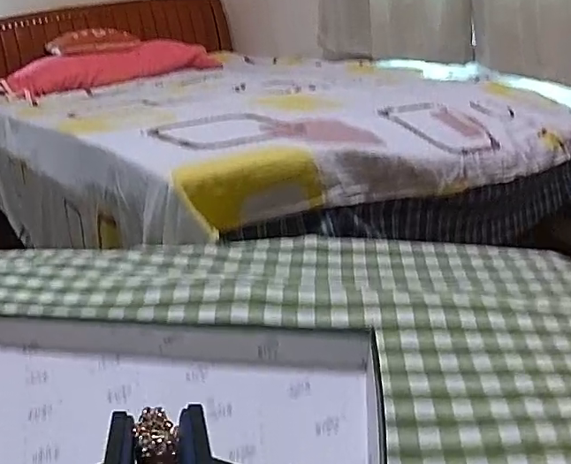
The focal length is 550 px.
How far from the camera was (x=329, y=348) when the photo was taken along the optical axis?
0.387 m

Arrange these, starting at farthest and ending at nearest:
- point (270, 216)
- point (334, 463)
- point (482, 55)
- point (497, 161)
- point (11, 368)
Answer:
point (482, 55)
point (497, 161)
point (270, 216)
point (11, 368)
point (334, 463)

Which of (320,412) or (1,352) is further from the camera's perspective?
(1,352)

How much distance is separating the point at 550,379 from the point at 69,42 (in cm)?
233.7

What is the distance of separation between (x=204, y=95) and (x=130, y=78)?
0.877m

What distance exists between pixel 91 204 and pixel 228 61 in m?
1.922

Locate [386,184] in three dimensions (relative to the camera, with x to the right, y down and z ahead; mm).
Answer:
(163, -77, 856)

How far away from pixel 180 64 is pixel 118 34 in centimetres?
32.0

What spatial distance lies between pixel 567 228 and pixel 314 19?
146.1cm

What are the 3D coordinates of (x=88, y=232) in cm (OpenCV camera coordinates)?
(-34.7, -0.3, 92.0)

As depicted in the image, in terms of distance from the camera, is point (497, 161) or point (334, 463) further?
point (497, 161)

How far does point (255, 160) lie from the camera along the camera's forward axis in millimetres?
725

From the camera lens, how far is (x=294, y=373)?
389 mm

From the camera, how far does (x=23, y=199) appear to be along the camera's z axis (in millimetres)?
1358

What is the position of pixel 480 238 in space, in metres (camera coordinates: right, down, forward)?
(0.411, 0.004, 1.086)

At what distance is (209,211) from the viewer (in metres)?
0.676

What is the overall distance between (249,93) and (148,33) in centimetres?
160.5

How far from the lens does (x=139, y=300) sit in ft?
1.613

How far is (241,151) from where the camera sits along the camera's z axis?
30.20 inches

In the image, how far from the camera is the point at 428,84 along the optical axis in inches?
63.59

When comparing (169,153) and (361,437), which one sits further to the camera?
(169,153)

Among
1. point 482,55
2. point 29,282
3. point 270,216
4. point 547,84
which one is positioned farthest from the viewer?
point 482,55

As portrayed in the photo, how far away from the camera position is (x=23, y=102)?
1.765 m
